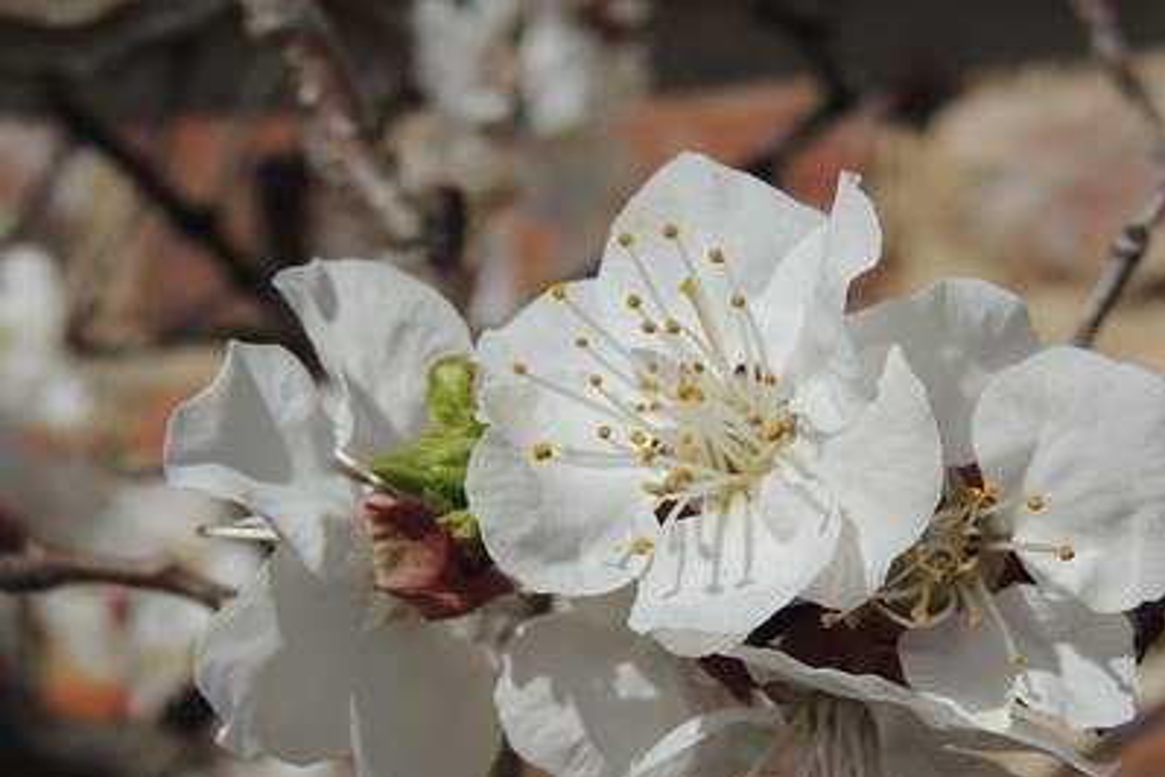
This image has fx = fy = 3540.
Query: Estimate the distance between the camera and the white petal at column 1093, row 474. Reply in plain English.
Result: Around 20.7cm.
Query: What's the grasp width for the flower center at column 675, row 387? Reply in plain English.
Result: Somewhere near 1.8cm.
